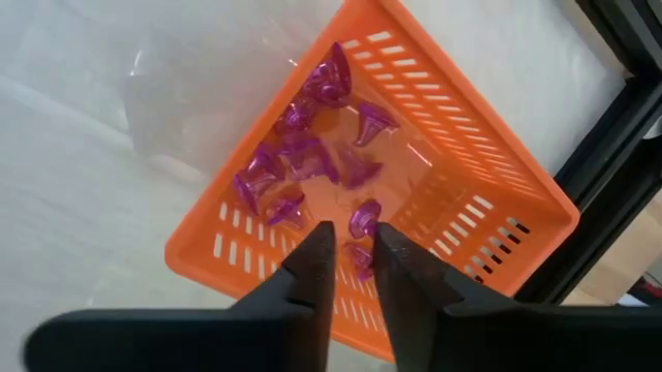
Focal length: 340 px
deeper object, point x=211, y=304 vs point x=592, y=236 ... point x=592, y=236
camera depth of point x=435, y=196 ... 203 mm
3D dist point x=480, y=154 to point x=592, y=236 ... 155 mm
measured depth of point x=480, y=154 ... 161 mm
